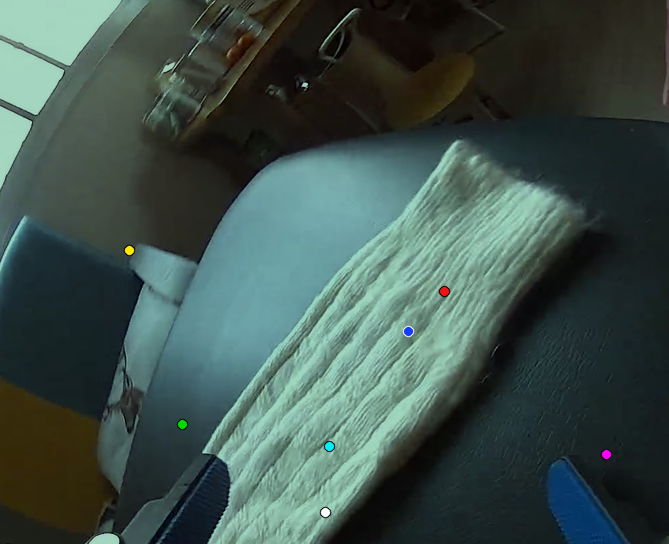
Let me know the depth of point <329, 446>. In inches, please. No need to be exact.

Around 7 inches

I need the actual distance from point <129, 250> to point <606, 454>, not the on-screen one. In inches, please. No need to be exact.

Around 50 inches

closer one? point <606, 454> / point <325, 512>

Point <606, 454>

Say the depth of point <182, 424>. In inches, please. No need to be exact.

Around 13 inches

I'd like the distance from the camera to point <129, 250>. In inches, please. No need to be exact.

Around 45 inches

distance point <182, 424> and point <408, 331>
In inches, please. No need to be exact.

Around 10 inches

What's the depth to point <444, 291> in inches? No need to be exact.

Around 7 inches

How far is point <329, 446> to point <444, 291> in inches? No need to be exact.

Around 3 inches

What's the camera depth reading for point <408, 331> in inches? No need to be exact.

Around 7 inches

